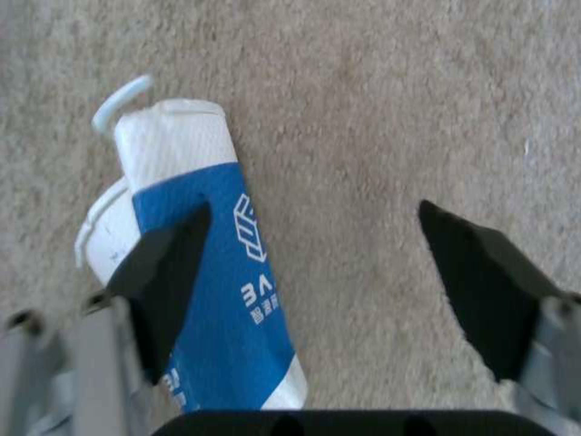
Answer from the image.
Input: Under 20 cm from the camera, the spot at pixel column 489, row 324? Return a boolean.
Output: True
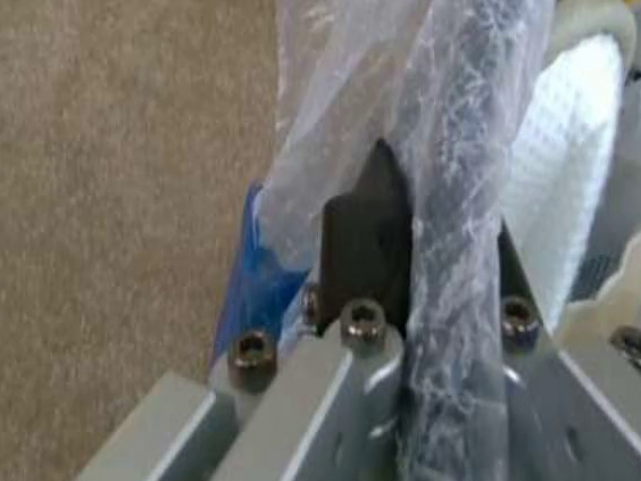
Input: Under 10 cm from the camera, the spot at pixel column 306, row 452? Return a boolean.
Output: True
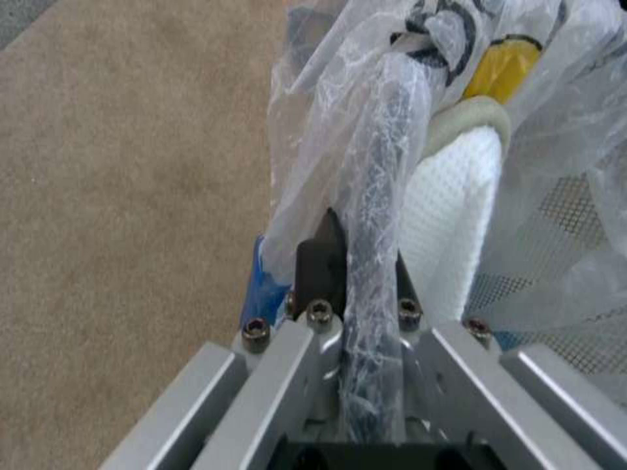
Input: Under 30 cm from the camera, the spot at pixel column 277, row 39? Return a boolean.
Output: False
